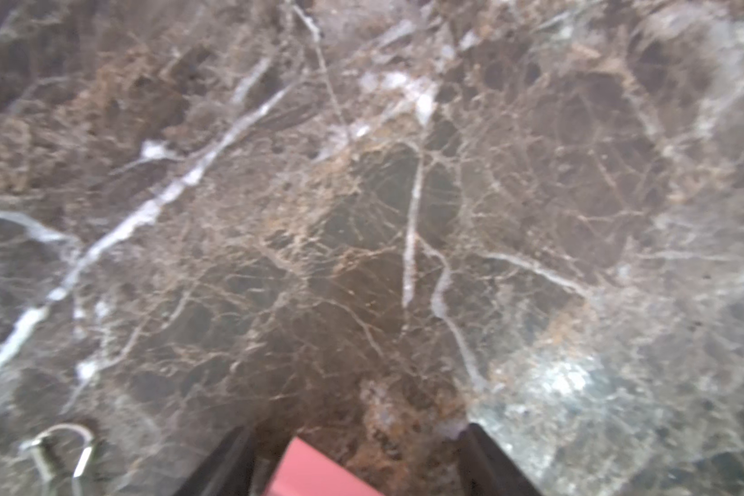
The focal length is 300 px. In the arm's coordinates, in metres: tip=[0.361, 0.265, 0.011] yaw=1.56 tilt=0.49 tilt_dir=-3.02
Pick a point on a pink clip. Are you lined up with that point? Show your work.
Pink clip: at (330, 491)
Going straight down, the gripper lands at: (354, 438)
Gap right in the picture: about -0.006 m
Gap up in the picture: about -0.008 m
Picture right, in the arm's axes = (cos(yaw), sin(yaw)) = (cos(1.56), sin(1.56)) = (0.011, 1.000)
Picture up, in the arm's axes = (-sin(yaw), cos(yaw)) = (-1.000, 0.011)
Move = gap right * picture right + gap up * picture up = -0.006 * (0.011, 1.000) + (-0.008) * (-1.000, 0.011) = (0.008, -0.006) m
Target = tip + move = (0.361, 0.265) + (0.008, -0.006) = (0.369, 0.259) m
Length of the move = sqrt(0.008^2 + (-0.006)^2) = 0.010 m
Lined up (within 0.02 m)? 0.010 < 0.02, so yes
